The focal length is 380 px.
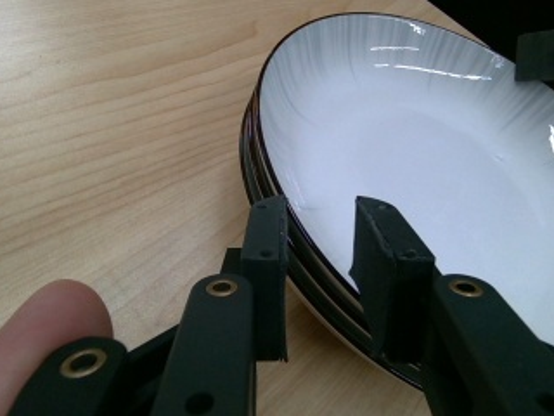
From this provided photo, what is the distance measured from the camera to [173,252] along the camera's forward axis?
0.462 ft

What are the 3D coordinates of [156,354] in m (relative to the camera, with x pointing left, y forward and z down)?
(0.021, 0.066, 0.026)

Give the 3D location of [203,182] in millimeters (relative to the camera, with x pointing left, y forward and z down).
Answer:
(31, 161, -11)

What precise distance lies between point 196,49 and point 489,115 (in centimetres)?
16.5

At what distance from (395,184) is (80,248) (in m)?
0.132

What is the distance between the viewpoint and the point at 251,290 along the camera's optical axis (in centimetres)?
6.9

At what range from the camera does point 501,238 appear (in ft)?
0.557

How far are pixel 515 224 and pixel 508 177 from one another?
0.091 feet

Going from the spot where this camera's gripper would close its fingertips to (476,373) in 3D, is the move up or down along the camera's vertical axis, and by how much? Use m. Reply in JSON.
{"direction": "down", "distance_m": 0.017}

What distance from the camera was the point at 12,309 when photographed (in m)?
0.116

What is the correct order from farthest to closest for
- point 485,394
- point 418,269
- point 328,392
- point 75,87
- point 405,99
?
point 405,99, point 75,87, point 328,392, point 418,269, point 485,394

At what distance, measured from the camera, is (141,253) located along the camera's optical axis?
13.7 cm

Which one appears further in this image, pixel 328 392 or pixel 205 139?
pixel 205 139

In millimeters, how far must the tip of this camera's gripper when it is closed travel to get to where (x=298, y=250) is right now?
21

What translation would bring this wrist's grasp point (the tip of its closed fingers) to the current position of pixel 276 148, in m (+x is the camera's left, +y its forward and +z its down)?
(0.014, 0.033, -0.030)

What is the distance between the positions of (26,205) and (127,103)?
2.55 inches

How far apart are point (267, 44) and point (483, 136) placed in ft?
0.451

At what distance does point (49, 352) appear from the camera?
61 millimetres

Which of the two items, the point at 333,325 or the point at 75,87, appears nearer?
the point at 333,325

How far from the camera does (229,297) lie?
0.067 metres

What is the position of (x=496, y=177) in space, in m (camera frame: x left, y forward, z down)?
(-0.112, 0.188, -0.015)

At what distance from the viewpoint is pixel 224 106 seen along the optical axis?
0.191m

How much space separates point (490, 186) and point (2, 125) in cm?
21.9

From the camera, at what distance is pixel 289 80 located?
16.0 centimetres

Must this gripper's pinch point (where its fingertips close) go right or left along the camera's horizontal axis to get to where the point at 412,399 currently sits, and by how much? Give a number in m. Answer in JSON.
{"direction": "right", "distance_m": 0.036}

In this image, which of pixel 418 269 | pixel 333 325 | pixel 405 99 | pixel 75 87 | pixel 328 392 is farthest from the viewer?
pixel 405 99
